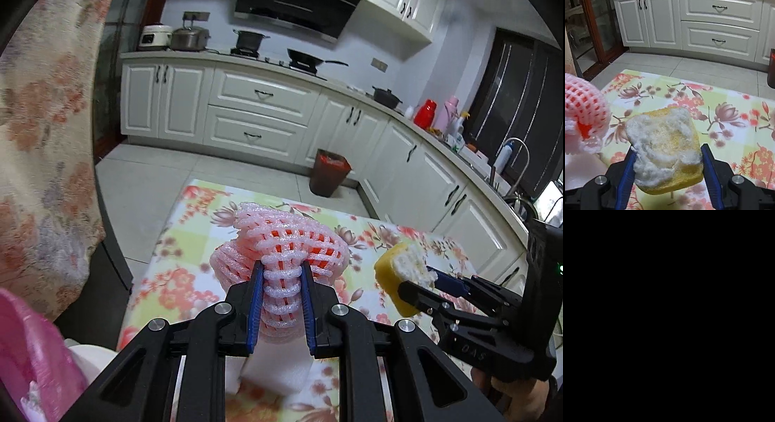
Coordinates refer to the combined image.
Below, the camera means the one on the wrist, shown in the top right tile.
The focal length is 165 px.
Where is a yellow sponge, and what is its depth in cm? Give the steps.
Location: (667, 149)
Endpoints: (636, 156), (699, 143)
Size in pixels = √((699 − 636)² + (156 − 143)²) = 64 px
Physical size ≈ 4.6 cm
Distance from the camera = focal length × physical size / size in pixels = 165 × 4.6 / 64 = 11.9 cm
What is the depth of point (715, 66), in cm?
154.5
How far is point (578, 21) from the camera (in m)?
2.216
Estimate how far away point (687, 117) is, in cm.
12.6
